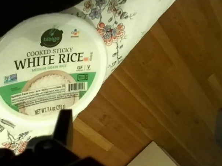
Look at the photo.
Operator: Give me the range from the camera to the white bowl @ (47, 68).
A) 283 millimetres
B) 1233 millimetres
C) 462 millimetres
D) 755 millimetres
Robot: A)
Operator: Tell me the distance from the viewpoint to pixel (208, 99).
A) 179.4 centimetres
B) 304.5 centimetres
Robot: A)
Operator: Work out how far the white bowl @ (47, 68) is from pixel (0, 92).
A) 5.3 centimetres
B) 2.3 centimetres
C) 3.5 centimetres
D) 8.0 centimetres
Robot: A)
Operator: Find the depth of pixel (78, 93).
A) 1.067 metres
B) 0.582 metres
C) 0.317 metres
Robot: C)
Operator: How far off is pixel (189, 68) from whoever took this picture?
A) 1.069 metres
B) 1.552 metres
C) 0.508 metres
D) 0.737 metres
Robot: B)
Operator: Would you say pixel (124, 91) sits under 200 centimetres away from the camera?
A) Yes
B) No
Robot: A)
